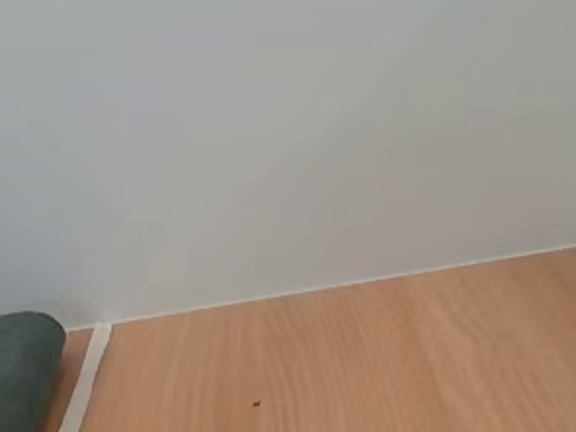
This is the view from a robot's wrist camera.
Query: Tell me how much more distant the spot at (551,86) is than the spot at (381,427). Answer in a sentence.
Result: That's about 3.7 inches.
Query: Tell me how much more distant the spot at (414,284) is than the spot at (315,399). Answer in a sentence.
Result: That's about 3.7 inches.
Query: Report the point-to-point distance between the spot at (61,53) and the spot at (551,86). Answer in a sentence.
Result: The distance is about 10.9 inches.
